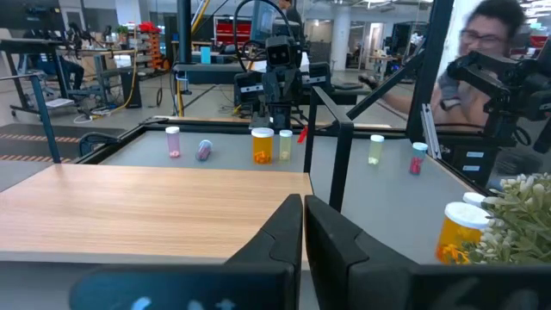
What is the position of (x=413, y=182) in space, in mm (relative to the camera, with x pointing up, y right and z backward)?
(-47, 252, -516)

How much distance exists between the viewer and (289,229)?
7.5 cm

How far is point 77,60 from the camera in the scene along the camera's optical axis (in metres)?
3.192

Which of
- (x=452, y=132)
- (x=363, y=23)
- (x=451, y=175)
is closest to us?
(x=451, y=175)

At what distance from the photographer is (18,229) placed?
0.305m

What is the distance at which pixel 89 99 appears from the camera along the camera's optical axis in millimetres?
3272

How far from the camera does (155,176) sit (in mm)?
415

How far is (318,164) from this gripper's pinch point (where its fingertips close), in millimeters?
451

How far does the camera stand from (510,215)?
6.71 inches

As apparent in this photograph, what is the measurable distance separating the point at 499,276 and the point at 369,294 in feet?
0.064

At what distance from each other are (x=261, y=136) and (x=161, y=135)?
11.76 inches

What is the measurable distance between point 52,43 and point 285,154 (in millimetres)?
3536

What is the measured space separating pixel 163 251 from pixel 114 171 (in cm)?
20.2

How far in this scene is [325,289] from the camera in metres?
0.074

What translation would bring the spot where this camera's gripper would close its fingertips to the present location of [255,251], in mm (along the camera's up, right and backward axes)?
(-2, -15, 46)

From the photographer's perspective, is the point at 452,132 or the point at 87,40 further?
the point at 87,40

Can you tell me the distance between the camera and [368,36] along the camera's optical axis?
3035mm

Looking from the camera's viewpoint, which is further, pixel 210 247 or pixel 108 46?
pixel 108 46

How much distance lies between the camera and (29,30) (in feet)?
9.388

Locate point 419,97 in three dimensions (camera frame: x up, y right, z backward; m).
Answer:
(0.152, 0.361, -0.706)

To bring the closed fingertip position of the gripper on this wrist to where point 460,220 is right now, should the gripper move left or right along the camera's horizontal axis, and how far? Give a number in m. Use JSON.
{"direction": "right", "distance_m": 0.190}

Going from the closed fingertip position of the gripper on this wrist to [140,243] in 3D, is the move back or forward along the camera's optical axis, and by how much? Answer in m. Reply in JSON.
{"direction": "forward", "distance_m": 0.185}

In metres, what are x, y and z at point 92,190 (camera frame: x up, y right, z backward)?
(-0.045, -0.251, -0.374)

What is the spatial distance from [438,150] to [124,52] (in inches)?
134.53

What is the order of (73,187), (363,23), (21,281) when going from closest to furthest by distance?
1. (21,281)
2. (73,187)
3. (363,23)

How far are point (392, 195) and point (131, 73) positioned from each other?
11.378ft
